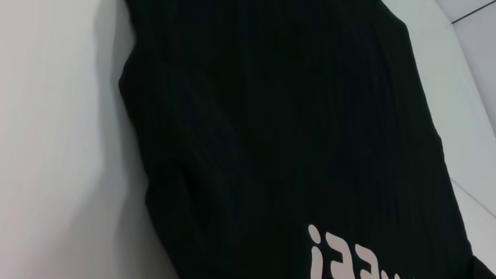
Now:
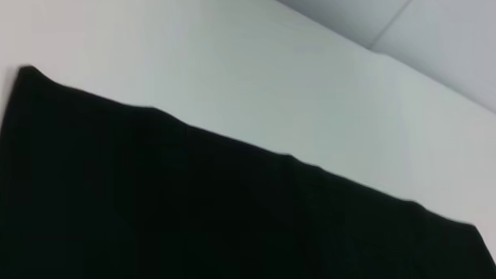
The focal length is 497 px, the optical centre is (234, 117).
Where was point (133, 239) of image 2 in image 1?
out of view
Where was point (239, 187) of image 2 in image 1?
out of view
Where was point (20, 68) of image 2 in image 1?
out of view
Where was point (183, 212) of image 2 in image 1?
out of view
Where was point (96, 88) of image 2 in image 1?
out of view
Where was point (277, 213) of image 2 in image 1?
out of view
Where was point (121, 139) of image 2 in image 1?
out of view
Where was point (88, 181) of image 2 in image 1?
out of view
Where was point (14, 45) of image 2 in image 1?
out of view
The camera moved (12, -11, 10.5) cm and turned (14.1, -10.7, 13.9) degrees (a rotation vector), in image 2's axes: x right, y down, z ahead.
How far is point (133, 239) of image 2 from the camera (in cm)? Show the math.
Match in image 1: out of view, so can't triangulate
Depth by eye ≈ 32.0 cm
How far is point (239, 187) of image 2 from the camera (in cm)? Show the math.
Match in image 1: out of view, so can't triangulate
Depth by eye ≈ 41.1 cm
